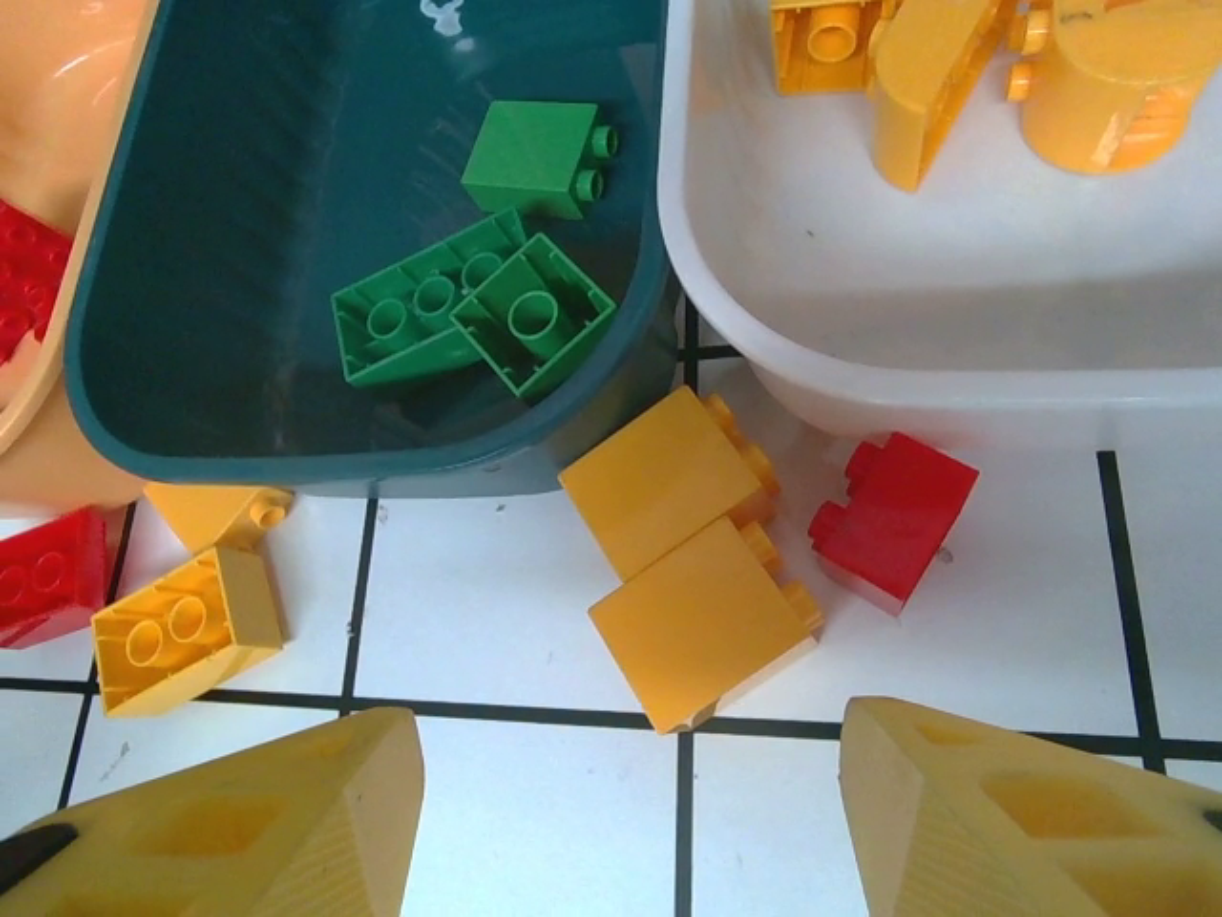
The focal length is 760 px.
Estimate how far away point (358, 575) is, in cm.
22.8
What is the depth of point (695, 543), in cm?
16.7
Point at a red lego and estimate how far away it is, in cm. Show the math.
Location: (875, 543)
Edges: (848, 491), (938, 545)
Size in pixels = sqrt((938 - 848)**2 + (545 - 491)**2) = 105 px
Real size ~ 2.1 cm
Distance = focal length * real size / size in pixels = 760 * 2.1 / 105 = 15.2 cm
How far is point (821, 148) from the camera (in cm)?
21.8
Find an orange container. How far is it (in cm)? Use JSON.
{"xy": [69, 52], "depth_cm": 33.7}
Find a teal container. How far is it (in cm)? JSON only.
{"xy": [298, 134], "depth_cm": 27.6}
